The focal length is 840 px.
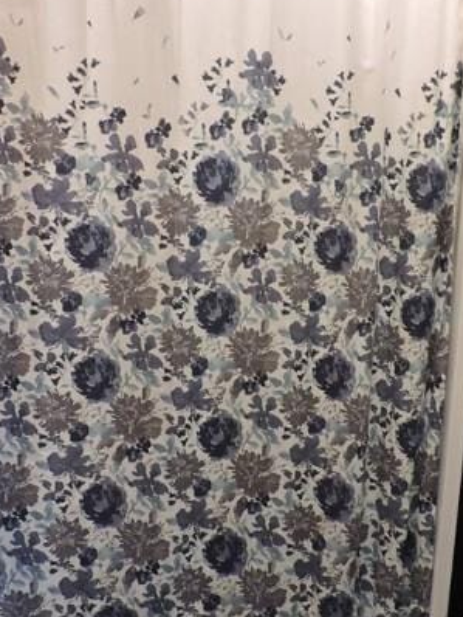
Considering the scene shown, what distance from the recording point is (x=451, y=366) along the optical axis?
211 centimetres

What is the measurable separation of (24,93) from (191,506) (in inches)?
42.5

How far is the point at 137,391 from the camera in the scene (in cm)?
208

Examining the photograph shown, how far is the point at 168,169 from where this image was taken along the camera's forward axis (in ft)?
6.60

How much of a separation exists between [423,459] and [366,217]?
65 centimetres

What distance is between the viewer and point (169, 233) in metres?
2.04

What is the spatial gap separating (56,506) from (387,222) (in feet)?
3.58

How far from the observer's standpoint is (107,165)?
1.98 metres

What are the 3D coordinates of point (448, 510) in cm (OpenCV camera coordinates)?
(56, 52, 212)

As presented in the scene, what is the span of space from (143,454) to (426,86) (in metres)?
1.15

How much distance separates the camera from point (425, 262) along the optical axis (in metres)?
2.11

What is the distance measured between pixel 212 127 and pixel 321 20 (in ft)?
1.19

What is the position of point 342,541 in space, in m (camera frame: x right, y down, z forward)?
(0.30, 0.63, 2.22)

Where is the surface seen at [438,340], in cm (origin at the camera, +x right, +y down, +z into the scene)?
(53, 8, 213)

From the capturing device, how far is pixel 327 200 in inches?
81.9

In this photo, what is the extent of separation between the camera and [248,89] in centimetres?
202

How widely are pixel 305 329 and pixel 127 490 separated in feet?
2.00

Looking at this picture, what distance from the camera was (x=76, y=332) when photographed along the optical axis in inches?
79.8
